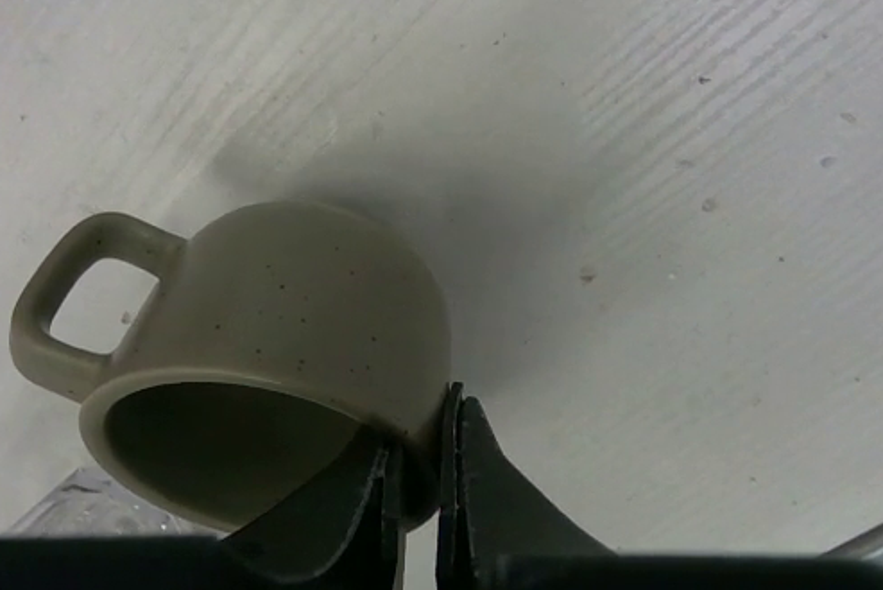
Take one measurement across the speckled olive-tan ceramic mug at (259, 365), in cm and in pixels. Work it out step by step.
Real size ≈ 8.1 cm
Endpoints: (17, 365), (450, 365)
Size in the image = 450 - 17 = 433 px
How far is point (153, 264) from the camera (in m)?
0.14
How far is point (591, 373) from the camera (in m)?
0.19
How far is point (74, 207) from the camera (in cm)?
17.6
